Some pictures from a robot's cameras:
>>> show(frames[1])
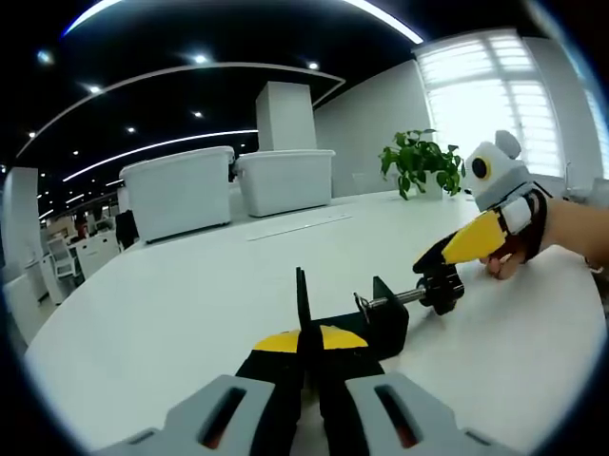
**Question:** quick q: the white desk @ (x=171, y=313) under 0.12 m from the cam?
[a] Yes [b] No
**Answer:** b

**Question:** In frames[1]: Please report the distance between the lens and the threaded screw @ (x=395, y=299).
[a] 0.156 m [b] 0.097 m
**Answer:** b

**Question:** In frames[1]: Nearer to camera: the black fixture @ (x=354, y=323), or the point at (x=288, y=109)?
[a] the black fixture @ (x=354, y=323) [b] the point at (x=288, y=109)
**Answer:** a

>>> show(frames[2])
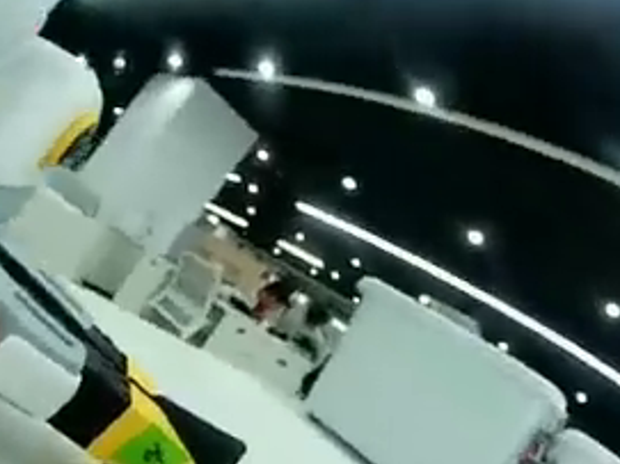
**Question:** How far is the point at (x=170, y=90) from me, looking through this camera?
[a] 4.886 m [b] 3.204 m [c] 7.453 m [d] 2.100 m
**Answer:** a

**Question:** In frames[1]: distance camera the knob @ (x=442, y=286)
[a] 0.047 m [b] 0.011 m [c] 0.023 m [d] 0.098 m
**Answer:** d

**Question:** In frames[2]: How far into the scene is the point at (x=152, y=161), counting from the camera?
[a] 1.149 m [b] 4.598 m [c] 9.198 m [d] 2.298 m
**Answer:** b

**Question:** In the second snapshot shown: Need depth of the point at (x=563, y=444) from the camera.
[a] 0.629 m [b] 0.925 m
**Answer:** a

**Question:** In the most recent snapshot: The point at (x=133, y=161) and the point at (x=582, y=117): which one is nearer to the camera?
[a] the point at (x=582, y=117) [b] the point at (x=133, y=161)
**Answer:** a

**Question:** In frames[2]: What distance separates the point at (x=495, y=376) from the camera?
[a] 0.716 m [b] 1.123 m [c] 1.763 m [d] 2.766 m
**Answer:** a

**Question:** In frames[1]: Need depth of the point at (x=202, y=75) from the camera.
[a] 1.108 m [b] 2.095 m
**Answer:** b

